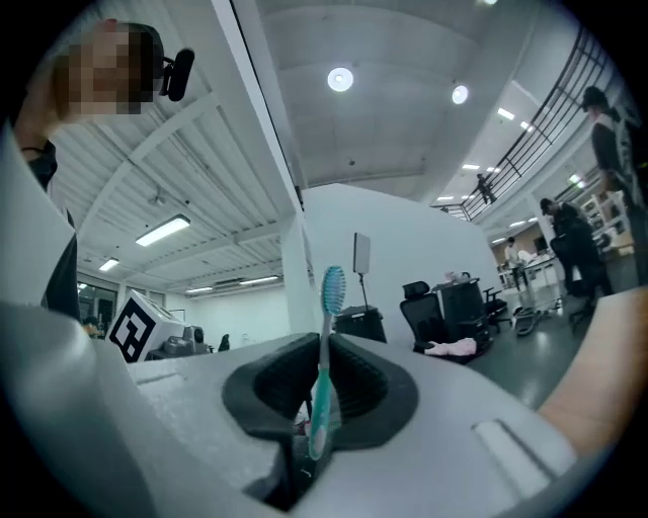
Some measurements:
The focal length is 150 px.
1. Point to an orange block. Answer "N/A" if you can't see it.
N/A
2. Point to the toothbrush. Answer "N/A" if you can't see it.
(x=324, y=364)
